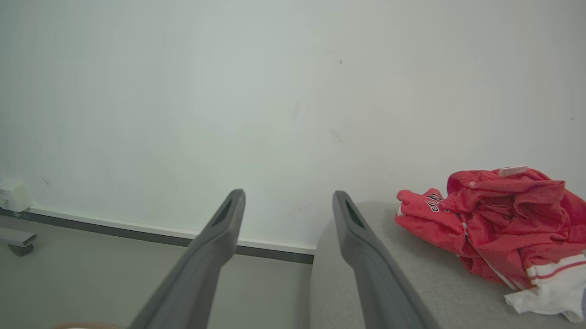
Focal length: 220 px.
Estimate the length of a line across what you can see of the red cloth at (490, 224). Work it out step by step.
Actual size ≈ 13.6 cm
Endpoints: (490, 171), (490, 281)
Size in the image = 281 - 171 = 110 px
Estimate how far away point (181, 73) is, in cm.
50.9
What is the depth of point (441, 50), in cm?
43.7
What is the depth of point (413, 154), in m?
0.540
